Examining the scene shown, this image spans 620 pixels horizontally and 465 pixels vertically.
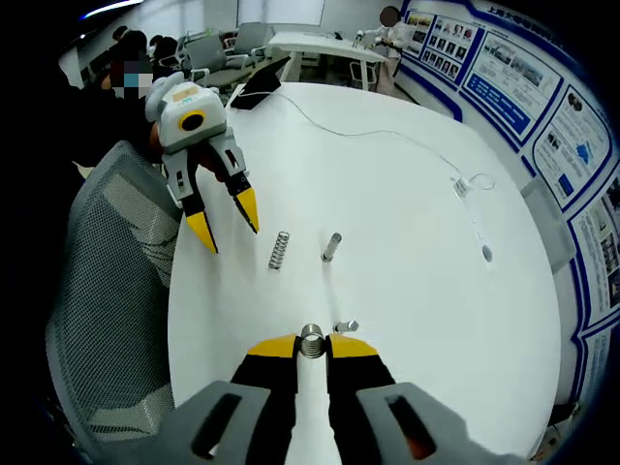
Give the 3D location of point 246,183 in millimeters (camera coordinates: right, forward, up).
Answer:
(-73, 209, 61)

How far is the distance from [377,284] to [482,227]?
344mm

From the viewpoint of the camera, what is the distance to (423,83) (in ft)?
6.999

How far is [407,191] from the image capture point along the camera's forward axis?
0.369 m

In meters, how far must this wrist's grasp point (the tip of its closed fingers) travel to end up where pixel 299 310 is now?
0.122

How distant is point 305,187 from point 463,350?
389 mm

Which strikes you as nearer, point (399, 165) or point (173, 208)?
point (173, 208)

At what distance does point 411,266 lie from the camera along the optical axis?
292 millimetres

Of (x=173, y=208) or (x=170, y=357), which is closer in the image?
(x=170, y=357)

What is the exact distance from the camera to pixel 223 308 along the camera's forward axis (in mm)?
229

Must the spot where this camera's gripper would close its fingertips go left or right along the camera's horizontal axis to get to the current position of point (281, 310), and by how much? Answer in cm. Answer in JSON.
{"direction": "left", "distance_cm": 4.4}

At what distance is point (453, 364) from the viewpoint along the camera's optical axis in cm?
22.2

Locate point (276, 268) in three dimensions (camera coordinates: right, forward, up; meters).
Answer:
(-0.049, 0.264, -0.038)

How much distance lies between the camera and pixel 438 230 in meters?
0.335

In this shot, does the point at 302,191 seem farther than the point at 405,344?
Yes

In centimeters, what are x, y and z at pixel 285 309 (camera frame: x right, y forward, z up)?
(-3.5, 24.1, -8.6)

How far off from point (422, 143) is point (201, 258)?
1.967ft

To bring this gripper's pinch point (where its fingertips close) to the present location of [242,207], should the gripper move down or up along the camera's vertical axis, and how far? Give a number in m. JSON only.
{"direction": "up", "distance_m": 0.096}

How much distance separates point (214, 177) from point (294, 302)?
254mm

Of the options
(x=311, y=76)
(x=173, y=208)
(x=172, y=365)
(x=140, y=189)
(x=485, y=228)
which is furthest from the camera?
(x=311, y=76)

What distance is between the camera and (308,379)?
204 millimetres

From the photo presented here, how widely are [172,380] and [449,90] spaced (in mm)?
3346

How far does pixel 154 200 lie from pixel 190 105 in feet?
0.619

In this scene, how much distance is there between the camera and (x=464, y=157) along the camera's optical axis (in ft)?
1.671

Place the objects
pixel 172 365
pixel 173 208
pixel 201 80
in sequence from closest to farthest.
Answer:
pixel 172 365
pixel 173 208
pixel 201 80

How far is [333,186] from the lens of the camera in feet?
1.129

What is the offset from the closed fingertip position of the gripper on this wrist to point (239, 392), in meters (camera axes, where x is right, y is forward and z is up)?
(-0.027, -0.077, 0.014)
